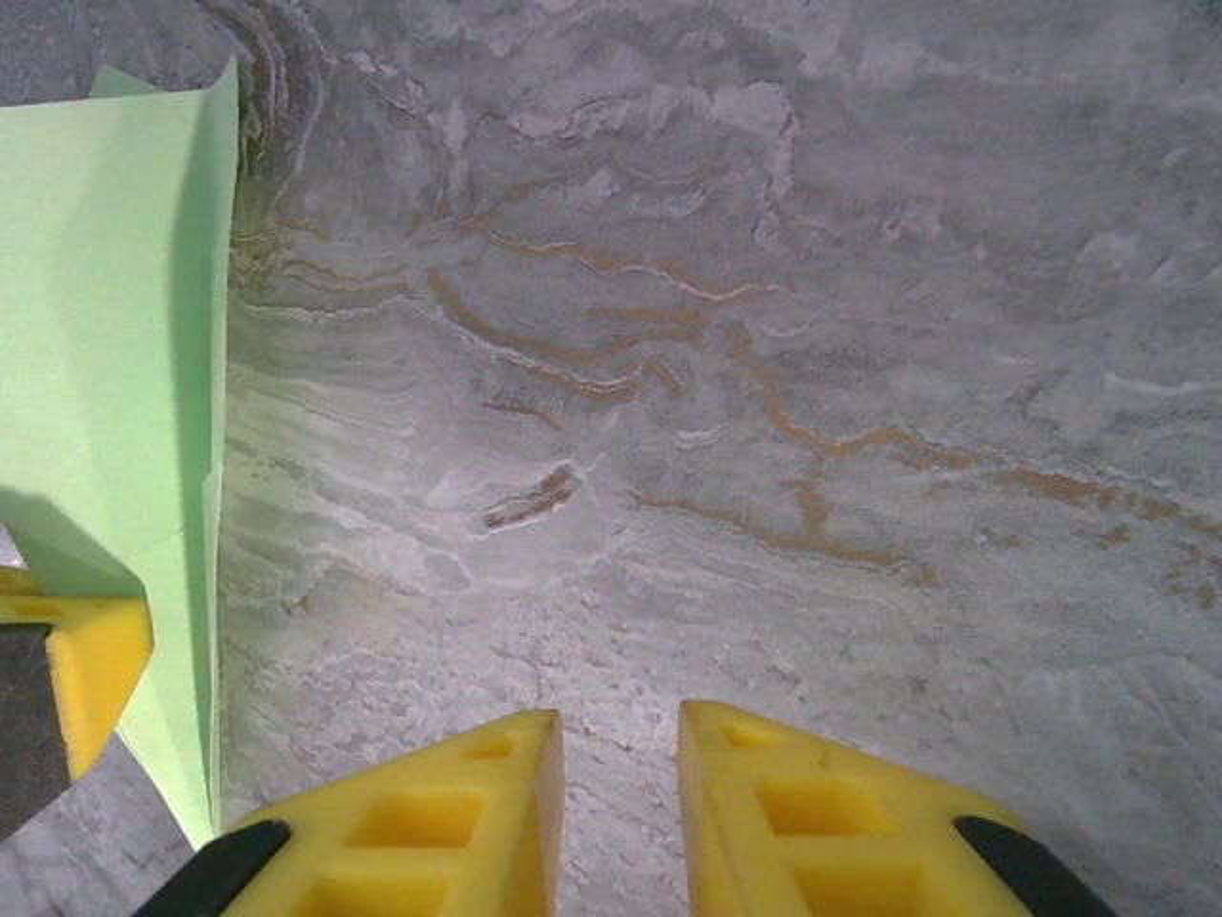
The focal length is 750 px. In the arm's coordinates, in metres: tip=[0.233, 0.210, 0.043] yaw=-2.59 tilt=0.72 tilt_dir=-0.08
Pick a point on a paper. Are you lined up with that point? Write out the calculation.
Paper: pixel (117, 180)
Going straight down, the gripper lands at: (729, 676)
Gap right in the image ≈ -0.152 m
Gap up in the image ≈ 0.104 m
Image right, in the arm's axes = (cos(yaw), sin(yaw)) = (cos(-2.59), sin(-2.59)) = (-0.852, -0.524)
Image up, in the arm's axes = (-sin(yaw), cos(yaw)) = (0.524, -0.852)
Move = gap right × image right + gap up × image up = -0.152 × (-0.852, -0.524) + 0.104 × (0.524, -0.852) = (0.184, -0.009) m
New position = tip + move = (0.233, 0.210) + (0.184, -0.009) = (0.417, 0.201) m
Length of the move = √(0.184² + (-0.009)²) = 0.184 m
Lined up (within 0.02 m)? 0.184 ≥ 0.02, so no
